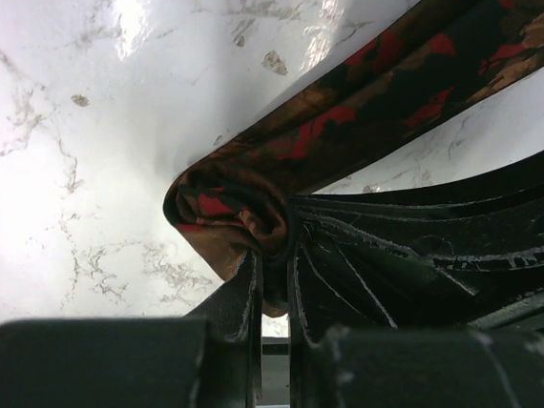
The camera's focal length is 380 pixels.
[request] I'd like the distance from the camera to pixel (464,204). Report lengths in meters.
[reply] The depth is 0.114 meters.
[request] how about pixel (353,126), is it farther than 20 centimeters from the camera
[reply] No.
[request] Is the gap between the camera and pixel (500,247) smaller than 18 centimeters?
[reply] Yes.
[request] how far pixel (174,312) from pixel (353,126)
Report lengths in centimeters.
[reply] The distance is about 18.4 centimeters.
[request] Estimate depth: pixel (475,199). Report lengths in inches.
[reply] I'd say 4.4 inches.
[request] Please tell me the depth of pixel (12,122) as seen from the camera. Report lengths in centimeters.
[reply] Approximately 14.6 centimeters.
